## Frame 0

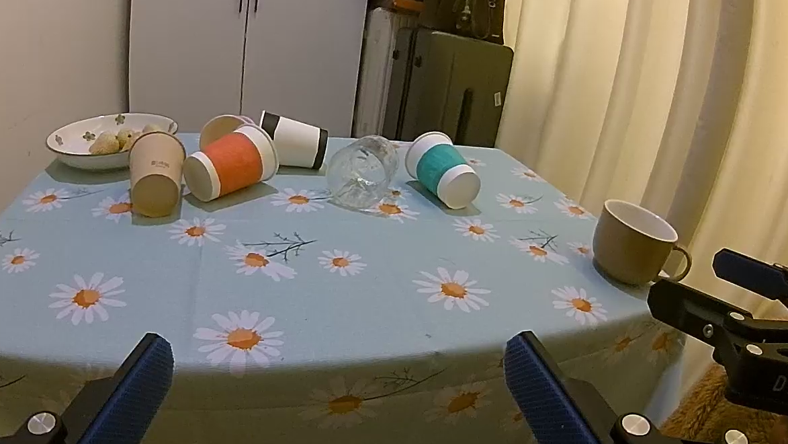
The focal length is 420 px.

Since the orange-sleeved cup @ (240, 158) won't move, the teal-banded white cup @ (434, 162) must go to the left in the image to meet it.
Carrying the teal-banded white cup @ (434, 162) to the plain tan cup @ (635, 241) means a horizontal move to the right in the frame.
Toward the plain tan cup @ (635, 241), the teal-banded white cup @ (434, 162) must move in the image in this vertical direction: down.
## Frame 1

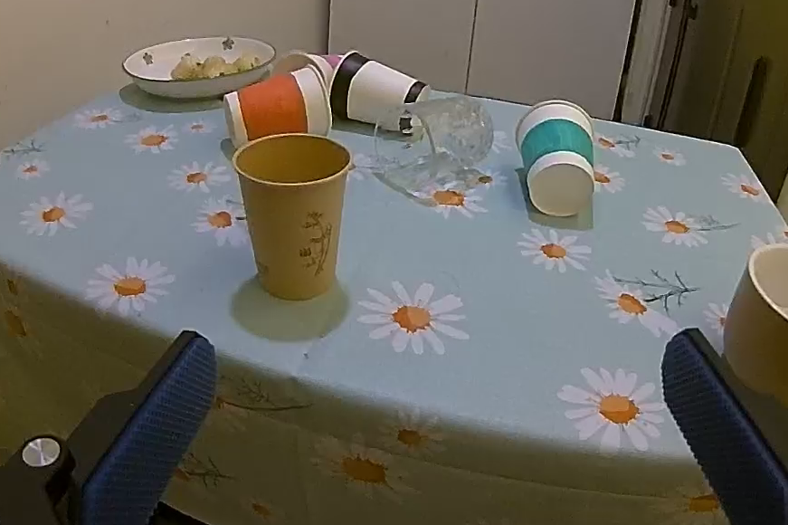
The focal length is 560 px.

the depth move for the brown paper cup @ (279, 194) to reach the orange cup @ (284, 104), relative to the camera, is farther
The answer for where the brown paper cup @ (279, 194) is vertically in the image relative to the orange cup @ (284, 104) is down.
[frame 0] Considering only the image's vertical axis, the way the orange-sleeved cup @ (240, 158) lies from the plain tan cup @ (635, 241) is up.
